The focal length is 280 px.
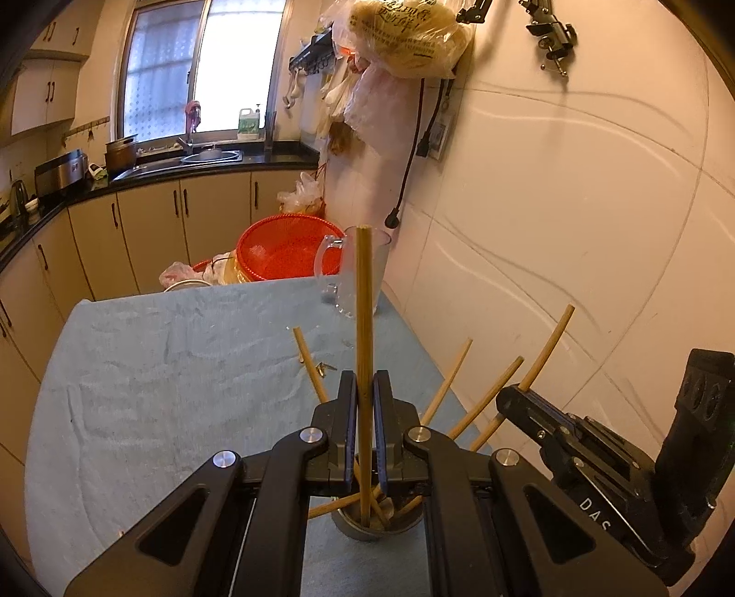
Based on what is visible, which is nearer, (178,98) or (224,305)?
(224,305)

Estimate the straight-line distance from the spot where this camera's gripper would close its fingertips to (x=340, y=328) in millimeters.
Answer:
358

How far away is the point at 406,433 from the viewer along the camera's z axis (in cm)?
7.9

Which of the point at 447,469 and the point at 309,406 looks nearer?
the point at 447,469

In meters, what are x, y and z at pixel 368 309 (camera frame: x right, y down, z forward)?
(0.002, 0.001, 0.101)

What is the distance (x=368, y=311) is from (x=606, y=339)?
36.2 cm

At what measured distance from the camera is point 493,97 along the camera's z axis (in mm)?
354

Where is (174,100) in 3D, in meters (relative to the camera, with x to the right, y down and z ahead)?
(-1.266, -1.368, 1.171)

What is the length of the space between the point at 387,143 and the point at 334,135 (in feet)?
1.40

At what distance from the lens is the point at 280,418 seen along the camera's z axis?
331 mm

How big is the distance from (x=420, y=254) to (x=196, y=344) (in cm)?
50.9

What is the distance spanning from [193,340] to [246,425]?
181 mm

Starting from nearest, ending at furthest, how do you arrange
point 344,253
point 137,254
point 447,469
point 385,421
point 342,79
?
point 447,469 < point 385,421 < point 344,253 < point 342,79 < point 137,254

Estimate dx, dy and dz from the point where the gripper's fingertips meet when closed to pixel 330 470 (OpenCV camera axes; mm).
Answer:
(-9, 10, -63)

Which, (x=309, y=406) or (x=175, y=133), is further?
(x=175, y=133)

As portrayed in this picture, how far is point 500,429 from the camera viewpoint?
0.46m

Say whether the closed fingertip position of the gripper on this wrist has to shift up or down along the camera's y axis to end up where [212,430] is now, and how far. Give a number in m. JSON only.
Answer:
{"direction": "down", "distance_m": 0.121}

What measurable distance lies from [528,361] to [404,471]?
0.42m

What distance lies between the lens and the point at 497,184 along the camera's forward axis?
407mm

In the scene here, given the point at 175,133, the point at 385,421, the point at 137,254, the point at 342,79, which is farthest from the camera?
the point at 175,133

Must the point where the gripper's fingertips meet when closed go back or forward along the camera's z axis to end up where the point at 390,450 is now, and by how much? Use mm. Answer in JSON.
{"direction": "back", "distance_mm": 58}

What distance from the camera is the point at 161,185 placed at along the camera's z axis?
3.309ft

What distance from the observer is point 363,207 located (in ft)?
2.94

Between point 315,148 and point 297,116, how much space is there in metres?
0.48

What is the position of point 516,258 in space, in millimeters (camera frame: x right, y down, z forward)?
(244, -76, 403)

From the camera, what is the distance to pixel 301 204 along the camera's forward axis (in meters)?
1.16

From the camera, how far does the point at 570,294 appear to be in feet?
1.05
